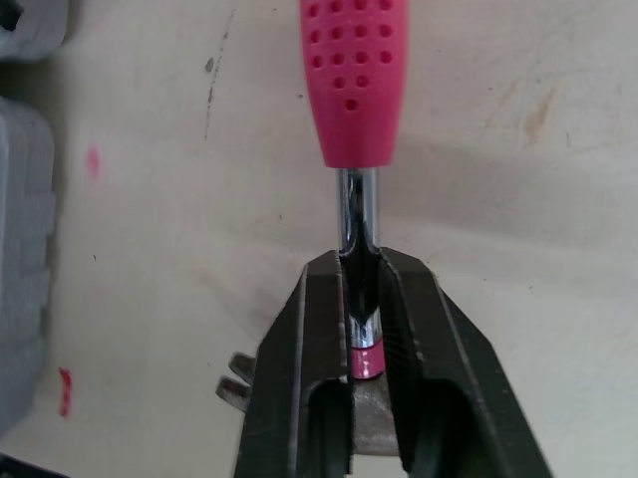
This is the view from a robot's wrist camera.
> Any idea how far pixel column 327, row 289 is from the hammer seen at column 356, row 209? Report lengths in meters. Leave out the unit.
0.023
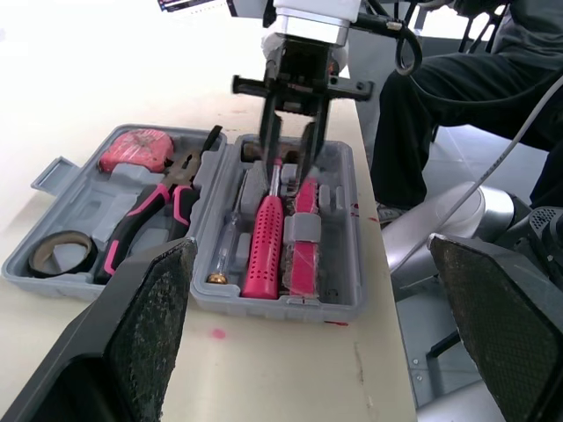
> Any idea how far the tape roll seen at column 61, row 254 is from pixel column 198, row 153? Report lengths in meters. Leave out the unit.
0.144
